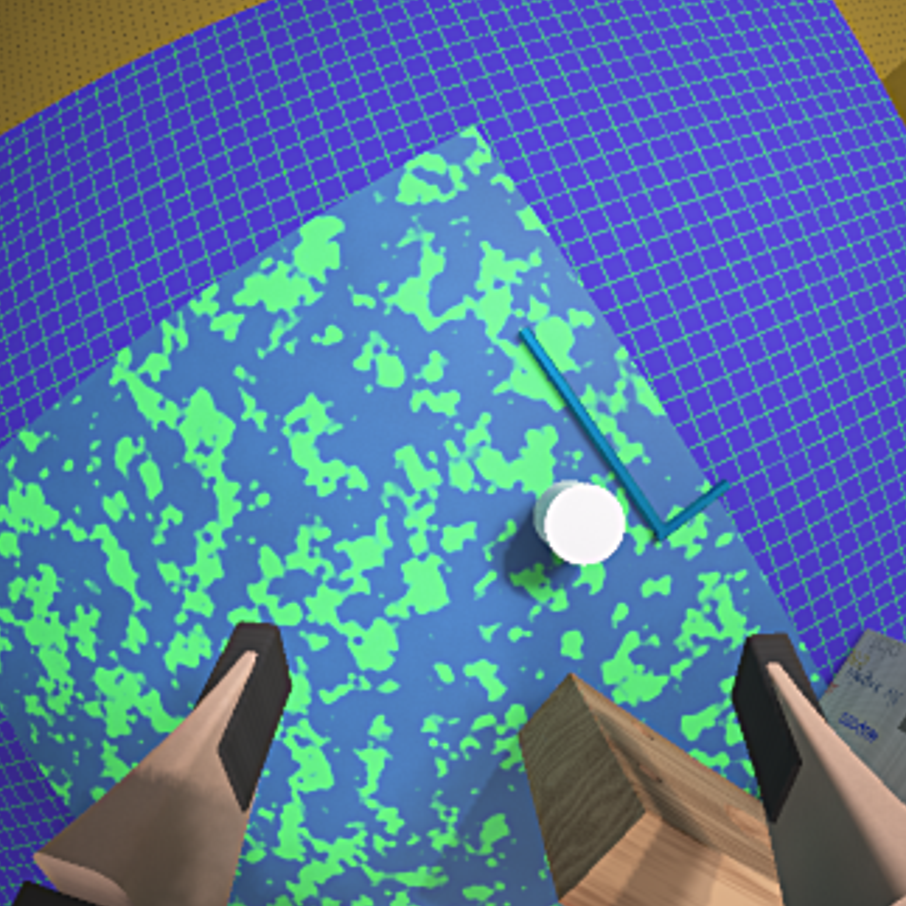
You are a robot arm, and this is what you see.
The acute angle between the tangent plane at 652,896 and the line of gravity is 90 degrees.
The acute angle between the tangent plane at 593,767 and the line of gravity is 0 degrees.
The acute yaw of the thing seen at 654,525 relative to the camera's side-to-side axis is 55 degrees.
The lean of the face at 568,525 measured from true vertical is 90 degrees.
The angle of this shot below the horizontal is 90 degrees.
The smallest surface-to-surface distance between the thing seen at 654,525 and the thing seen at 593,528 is 0.8 centimeters.
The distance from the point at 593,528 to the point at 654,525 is 3.3 centimeters.
